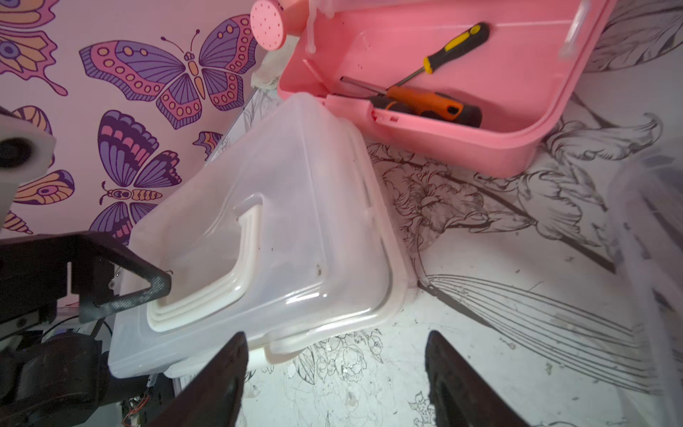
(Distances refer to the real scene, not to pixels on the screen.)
| the spot at column 57, row 385 to the spot at column 585, row 244 dist | 0.53 metres. |
| viewer distance to the spot at column 428, row 414 | 0.18 metres. |
| estimated depth of the spot at column 585, row 244 | 0.16 metres. |
| closer one (the spot at column 111, row 279, the spot at column 77, row 101) | The spot at column 111, row 279. |
| farther target (the spot at column 369, row 341, the spot at column 57, row 385) | The spot at column 57, row 385. |
